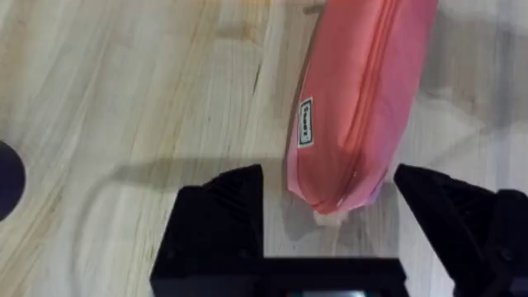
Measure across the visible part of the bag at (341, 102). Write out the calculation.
Real size ≈ 8.1 cm
Endpoints: (300, 92), (406, 119)
Size in pixels = √((406 - 300)² + (119 - 92)²) = 109 px
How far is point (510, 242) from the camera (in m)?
0.111
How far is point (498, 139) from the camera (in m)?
0.289
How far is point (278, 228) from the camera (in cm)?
25.7
